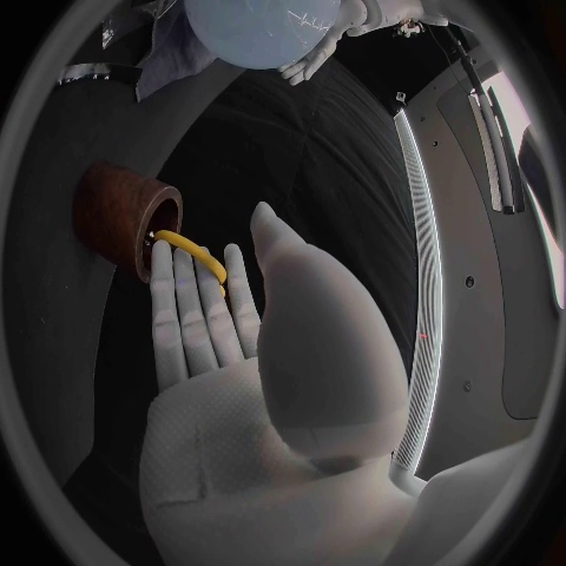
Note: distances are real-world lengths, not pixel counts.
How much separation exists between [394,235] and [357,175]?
486 mm

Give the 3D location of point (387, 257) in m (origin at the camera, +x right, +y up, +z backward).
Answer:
(0.770, 0.140, -0.959)

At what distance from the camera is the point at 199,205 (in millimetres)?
538

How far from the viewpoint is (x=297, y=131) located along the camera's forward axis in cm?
75.7

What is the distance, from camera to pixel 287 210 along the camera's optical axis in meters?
0.67

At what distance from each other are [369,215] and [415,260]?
739 millimetres

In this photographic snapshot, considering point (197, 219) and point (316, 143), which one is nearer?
point (197, 219)

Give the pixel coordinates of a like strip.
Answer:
(430, 271)

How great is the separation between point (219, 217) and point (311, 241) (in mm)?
408

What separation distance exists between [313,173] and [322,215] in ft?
0.65

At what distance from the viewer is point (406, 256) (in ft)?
3.56

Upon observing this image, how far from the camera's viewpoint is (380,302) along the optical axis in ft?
2.87

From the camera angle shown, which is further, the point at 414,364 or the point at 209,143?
the point at 414,364

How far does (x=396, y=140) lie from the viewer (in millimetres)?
1437

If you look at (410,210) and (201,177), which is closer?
(201,177)

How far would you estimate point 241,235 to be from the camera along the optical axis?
58.7cm

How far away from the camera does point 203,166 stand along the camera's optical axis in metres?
0.56

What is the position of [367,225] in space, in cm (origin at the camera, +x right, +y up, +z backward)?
(57.3, 29.2, -90.2)
